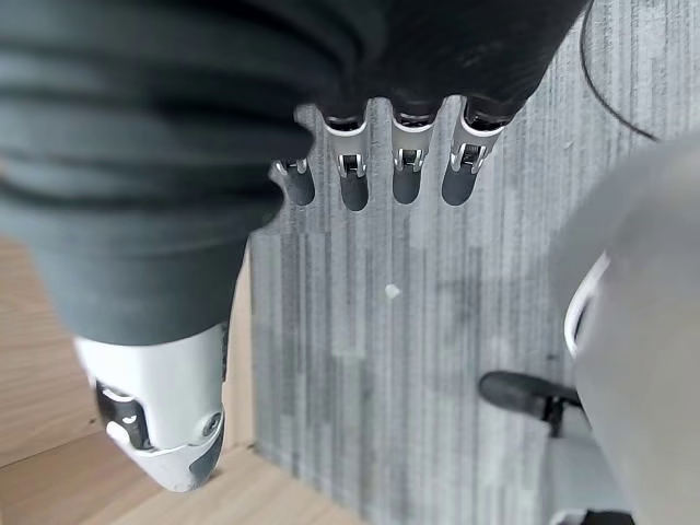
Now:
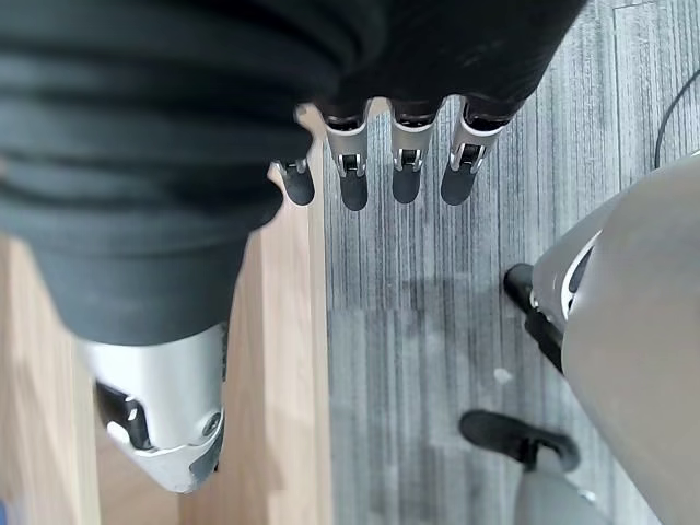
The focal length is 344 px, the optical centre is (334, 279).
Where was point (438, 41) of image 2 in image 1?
on the gripper
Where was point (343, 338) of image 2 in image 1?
[260, 256]
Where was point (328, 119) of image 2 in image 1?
on the gripper
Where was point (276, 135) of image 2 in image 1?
on the gripper
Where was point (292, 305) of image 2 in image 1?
hidden
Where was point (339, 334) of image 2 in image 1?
[256, 252]
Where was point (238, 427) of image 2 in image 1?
hidden
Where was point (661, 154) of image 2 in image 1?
hidden
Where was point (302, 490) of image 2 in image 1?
hidden
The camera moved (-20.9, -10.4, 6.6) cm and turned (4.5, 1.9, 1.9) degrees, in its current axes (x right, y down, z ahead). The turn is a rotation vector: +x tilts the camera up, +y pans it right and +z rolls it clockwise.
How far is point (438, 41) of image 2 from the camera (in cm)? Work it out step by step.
In image 1: it moves with the camera, so can't triangulate
Estimated depth ≈ 6.4 cm
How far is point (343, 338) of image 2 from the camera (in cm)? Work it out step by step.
In image 1: (260, 256)
Lens distortion: small
Without the rotation = (260, 256) rotated by (-4.5, -1.9, -1.9) degrees = (248, 286)
Disparity in x = 248 − 343 = -95 px
Pixels from centre = 248 − 334 = -86 px
Depth = (focal length × move right − pixels from centre × move ahead) / disparity = (344 × (-20.9) − (-86) × 6.6) / (-95) = (-7189.6 − (-567.6)) / (-95) = -6622 / (-95) = 69.7 cm
